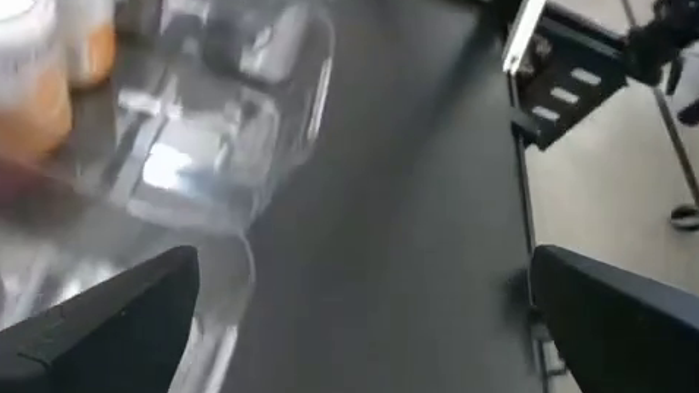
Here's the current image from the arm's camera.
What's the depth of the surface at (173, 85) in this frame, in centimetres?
About 40.5 centimetres from the camera.
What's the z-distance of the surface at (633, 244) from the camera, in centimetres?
197.4 centimetres, roughly.
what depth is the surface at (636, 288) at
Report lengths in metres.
It's 0.086 metres away.
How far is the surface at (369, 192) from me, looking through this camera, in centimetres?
I'd estimate 43.0 centimetres.
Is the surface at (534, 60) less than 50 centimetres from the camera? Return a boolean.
False
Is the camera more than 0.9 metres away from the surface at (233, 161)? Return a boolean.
False
